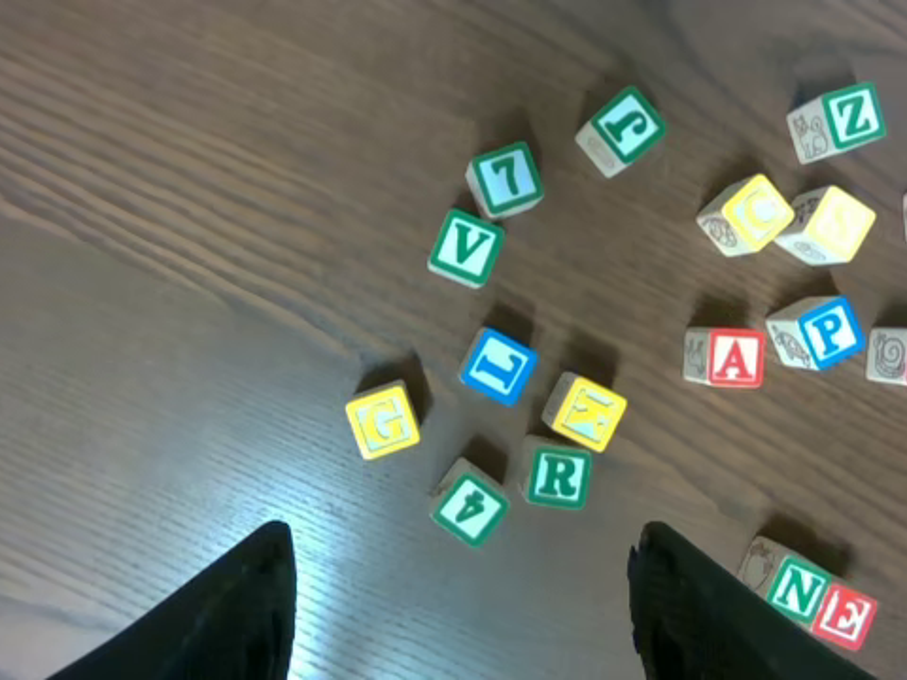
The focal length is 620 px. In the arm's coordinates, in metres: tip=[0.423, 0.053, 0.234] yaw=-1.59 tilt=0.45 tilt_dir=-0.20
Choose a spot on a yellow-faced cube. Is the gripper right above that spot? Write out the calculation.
Yellow-faced cube: pixel (380, 412)
Going straight down, the gripper lands at: (416, 397)
Error right in the picture ≈ -0.018 m
Error up in the picture ≈ -0.004 m
Picture right, in the arm's axes = (cos(yaw), sin(yaw)) = (cos(-1.59), sin(-1.59)) = (-0.019, -1.000)
Picture up, in the arm's axes = (-sin(yaw), cos(yaw)) = (1.000, -0.019)
Move = error right × picture right + error up × picture up = -0.018 × (-0.019, -1.000) + (-0.004) × (1.000, -0.019) = (-0.004, 0.018) m
Target = tip + move = (0.423, 0.053) + (-0.004, 0.018) = (0.419, 0.071) m
Length of the move = √((-0.004)² + 0.018²) = 0.018 m
Lined up (within 0.02 m)? 0.018 < 0.02, so yes
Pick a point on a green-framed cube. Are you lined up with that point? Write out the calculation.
Green-framed cube: pixel (501, 172)
Going straight down, the gripper lands at: (416, 397)
Error right in the picture ≈ 0.041 m
Error up in the picture ≈ 0.115 m
Picture right, in the arm's axes = (cos(yaw), sin(yaw)) = (cos(-1.59), sin(-1.59)) = (-0.019, -1.000)
Picture up, in the arm's axes = (-sin(yaw), cos(yaw)) = (1.000, -0.019)
Move = error right × picture right + error up × picture up = 0.041 × (-0.019, -1.000) + 0.115 × (1.000, -0.019) = (0.114, -0.043) m
Target = tip + move = (0.423, 0.053) + (0.114, -0.043) = (0.537, 0.010) m
Length of the move = √(0.114² + (-0.043)²) = 0.122 m
Lined up (within 0.02 m)? 0.122 ≥ 0.02, so no
